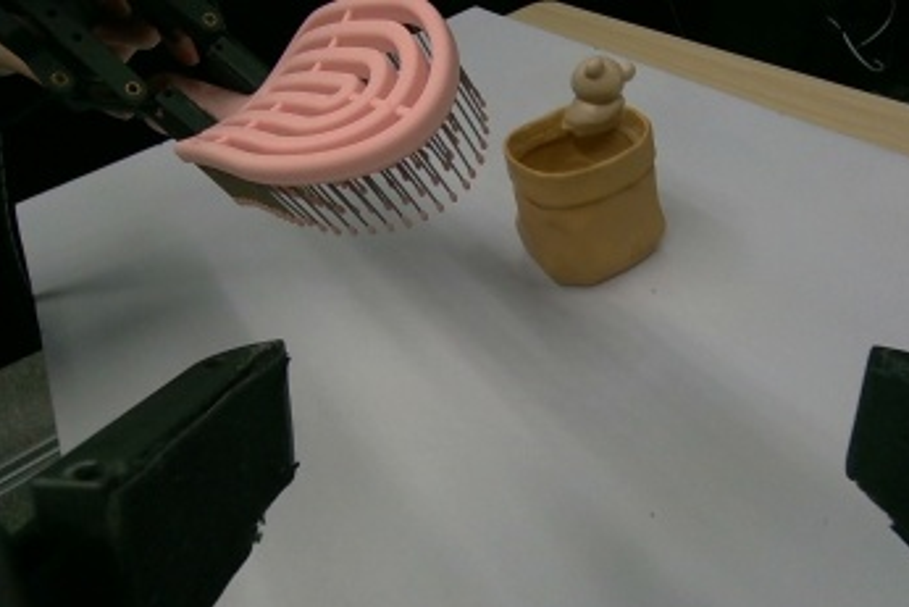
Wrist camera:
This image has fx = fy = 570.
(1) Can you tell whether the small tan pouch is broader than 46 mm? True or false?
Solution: True.
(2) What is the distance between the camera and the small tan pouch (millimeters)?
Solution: 281
